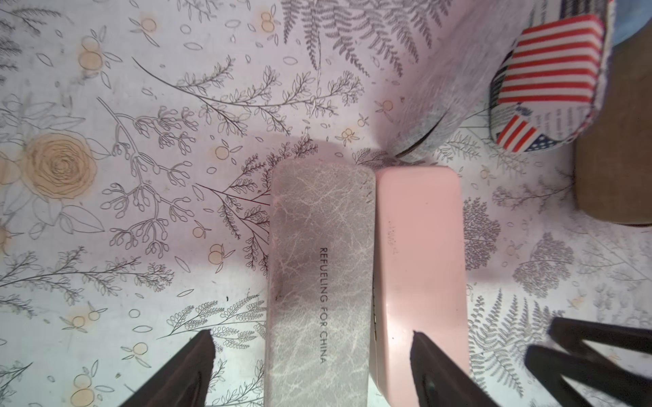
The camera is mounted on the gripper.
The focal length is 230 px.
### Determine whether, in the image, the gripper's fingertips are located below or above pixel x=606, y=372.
above

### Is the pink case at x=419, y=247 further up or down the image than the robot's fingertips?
up

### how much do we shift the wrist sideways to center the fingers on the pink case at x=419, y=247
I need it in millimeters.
right by 71mm

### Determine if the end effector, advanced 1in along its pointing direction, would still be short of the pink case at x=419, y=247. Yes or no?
yes

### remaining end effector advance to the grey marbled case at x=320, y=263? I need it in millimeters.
about 50mm

